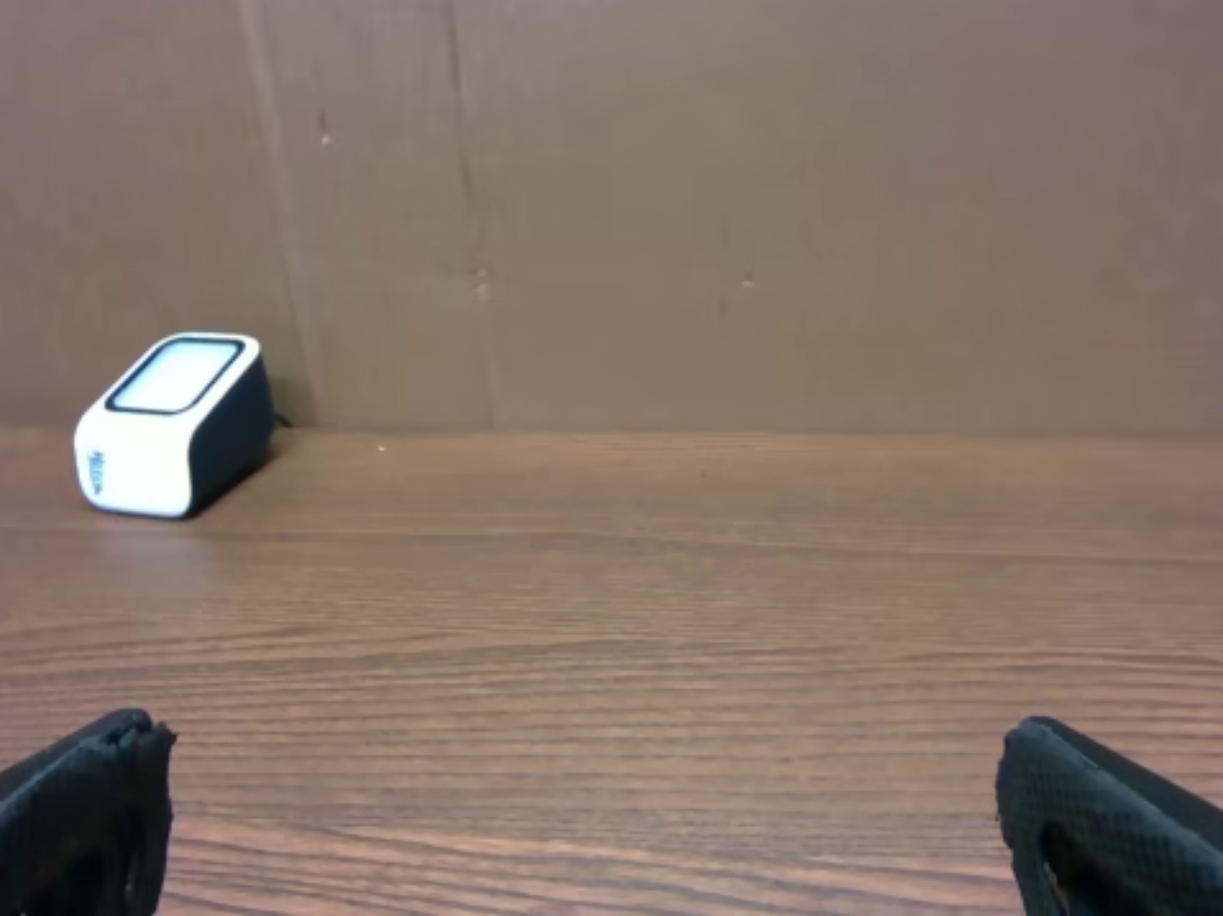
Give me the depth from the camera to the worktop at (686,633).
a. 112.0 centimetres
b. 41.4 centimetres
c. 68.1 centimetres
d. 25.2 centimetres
b
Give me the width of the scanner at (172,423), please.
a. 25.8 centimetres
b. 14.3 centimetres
b
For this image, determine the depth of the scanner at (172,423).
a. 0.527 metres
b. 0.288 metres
a
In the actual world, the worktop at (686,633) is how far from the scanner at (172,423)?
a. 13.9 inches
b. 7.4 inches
a
